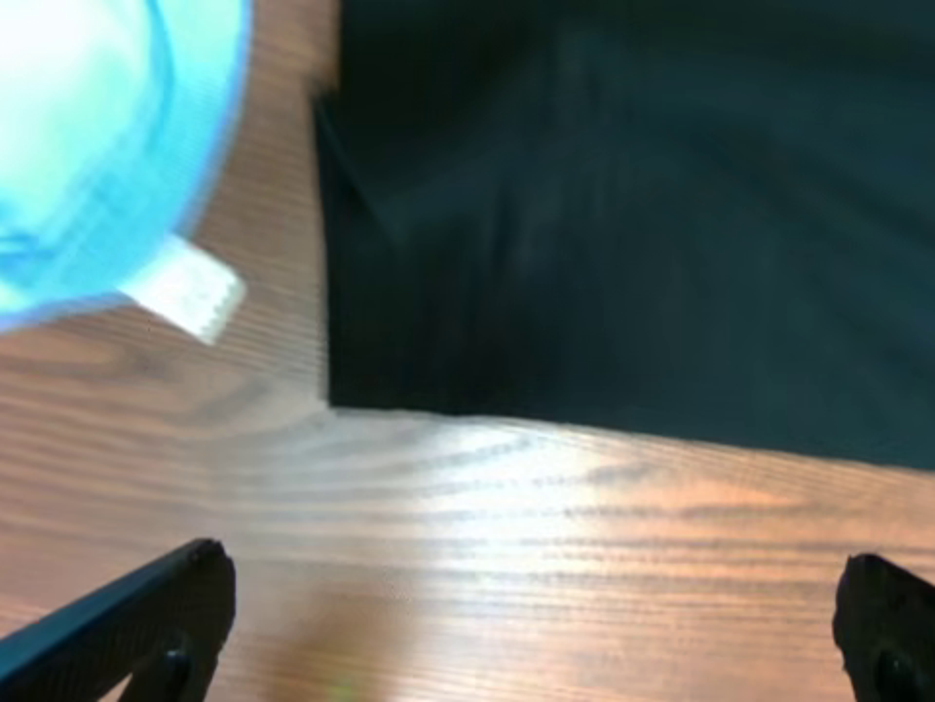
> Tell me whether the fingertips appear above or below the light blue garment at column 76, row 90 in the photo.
Below
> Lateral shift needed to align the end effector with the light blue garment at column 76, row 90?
Left by 12.4 cm
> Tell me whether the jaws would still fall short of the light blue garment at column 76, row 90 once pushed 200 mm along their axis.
Nope
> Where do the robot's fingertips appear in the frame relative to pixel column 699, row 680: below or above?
Above
